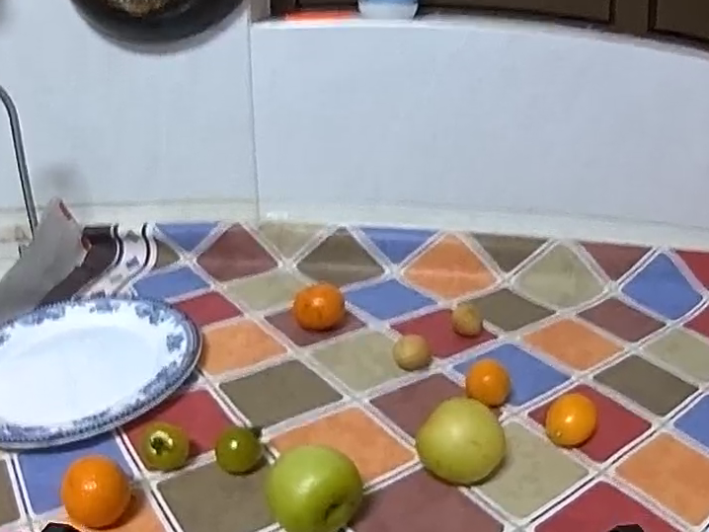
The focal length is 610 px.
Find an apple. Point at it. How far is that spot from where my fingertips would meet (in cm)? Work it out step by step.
Where the fingertips would meet: at (347, 513), depth ≈ 12.9 cm
Apple: at (314, 485), depth ≈ 29.6 cm
Forward = object depth - fingertip depth = 29.6 - 12.9 = 16.7 cm
Right of the fingertips ≈ -1.5 cm
Down from the fingertips ≈ 3.2 cm
Distance = sqrt(forward^2 + right^2 + down^2) = sqrt(16.7^2 + (-1.5)^2 + 3.2^2) = 17.1 cm
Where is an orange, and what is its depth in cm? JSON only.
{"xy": [95, 489], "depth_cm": 30.3}
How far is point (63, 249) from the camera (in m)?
0.60
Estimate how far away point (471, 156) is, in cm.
57.4
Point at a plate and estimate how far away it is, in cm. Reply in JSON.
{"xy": [56, 377], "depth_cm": 44.4}
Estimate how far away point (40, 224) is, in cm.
56.6
